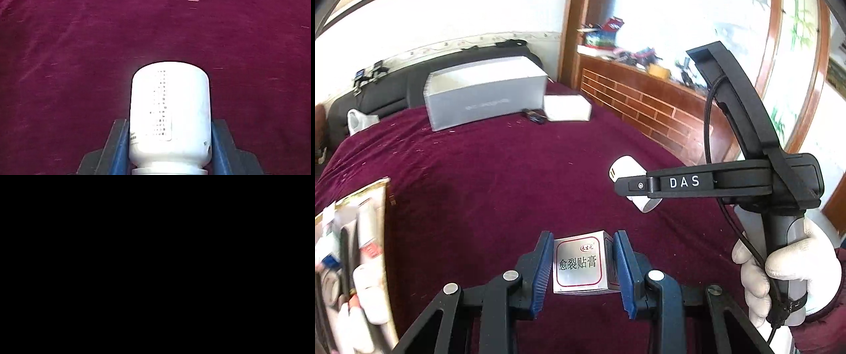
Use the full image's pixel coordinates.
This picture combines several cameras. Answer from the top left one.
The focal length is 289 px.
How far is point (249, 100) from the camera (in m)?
0.178
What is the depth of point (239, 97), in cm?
18.1
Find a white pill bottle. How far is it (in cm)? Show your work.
Pixel: (169, 118)
Opposite edges: (129, 136), (211, 136)
Span in the image = 211 − 129 = 82 px
Real span ≈ 3.0 cm
Depth = focal length × real span / span in the image = 289 × 3.0 / 82 = 10.6 cm
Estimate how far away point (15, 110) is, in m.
0.238
